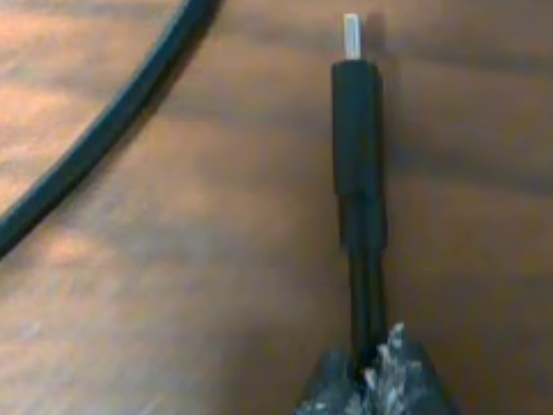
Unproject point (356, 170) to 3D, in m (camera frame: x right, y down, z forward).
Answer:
(0.011, -0.005, 0.102)

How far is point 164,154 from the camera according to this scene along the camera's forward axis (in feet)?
0.374

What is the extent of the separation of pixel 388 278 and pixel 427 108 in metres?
0.026

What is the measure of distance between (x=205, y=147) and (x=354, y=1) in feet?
0.106

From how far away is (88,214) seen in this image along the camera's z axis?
114 mm

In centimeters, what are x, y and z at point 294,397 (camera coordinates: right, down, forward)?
(0.3, 2.6, 10.2)

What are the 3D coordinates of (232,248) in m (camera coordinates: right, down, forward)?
(-0.006, 0.006, 0.109)

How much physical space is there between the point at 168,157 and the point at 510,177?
50 mm

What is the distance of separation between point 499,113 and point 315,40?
30 mm

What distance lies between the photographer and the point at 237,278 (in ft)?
0.353

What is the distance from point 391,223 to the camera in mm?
105

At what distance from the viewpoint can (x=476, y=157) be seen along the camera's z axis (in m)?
0.105

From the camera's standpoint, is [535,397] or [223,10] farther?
[223,10]

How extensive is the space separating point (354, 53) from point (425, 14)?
1.3 cm

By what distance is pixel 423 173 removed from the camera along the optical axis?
0.106 m

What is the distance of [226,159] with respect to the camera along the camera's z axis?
0.112 meters

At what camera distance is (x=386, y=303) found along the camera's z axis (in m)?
0.102

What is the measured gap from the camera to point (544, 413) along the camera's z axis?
95 mm
